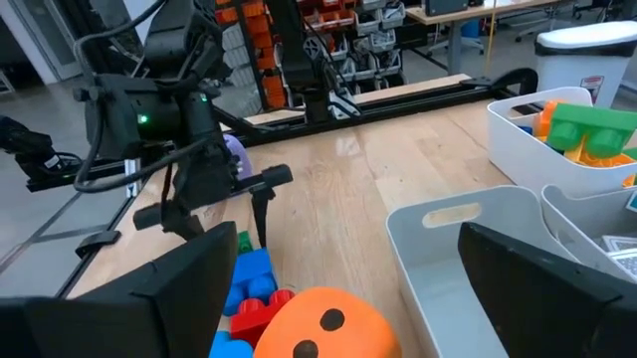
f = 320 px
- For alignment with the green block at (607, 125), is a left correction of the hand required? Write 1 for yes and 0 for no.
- 0
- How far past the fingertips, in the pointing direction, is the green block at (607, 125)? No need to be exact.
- 20 cm
